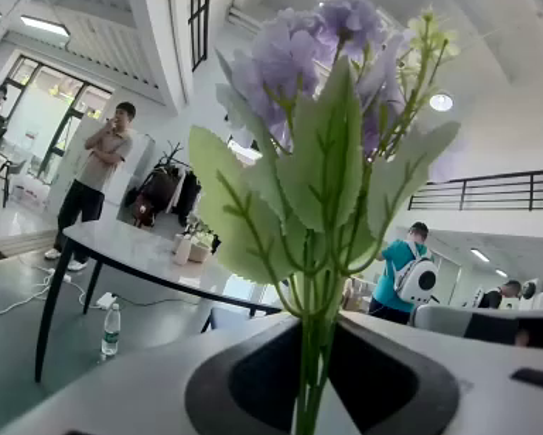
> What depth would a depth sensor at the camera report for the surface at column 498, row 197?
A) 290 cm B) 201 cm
A
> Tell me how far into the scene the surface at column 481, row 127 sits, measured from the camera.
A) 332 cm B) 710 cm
A
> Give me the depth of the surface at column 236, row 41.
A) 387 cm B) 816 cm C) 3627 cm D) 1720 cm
A
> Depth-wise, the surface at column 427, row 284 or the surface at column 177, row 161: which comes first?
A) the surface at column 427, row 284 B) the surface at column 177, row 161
A
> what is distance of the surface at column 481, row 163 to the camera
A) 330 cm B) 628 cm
A
